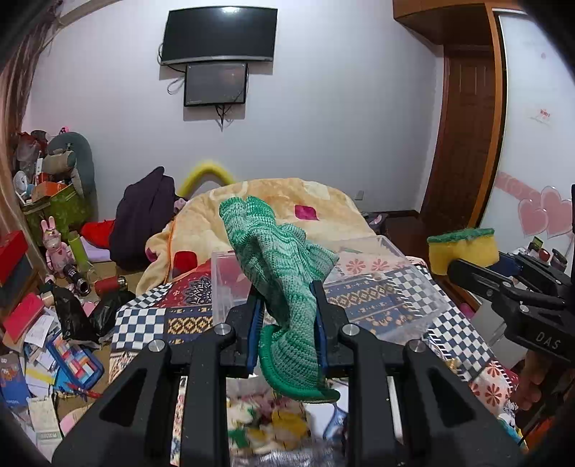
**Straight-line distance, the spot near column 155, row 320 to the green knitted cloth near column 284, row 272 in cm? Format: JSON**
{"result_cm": 26}

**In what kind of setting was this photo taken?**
The photo was taken indoors, in a cluttered room with pale walls.

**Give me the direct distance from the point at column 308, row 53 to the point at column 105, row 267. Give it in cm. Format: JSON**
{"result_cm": 174}

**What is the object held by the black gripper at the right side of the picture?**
It is a sponge with a green layer and a yellow layer.

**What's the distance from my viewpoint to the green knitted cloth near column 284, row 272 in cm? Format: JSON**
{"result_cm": 10}

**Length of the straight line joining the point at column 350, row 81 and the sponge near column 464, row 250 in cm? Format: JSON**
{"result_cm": 173}

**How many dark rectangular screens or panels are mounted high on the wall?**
There are two dark rectangular panels mounted high on the wall.

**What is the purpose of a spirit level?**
A spirit level is used to check whether a surface is perfectly horizontal or vertical.

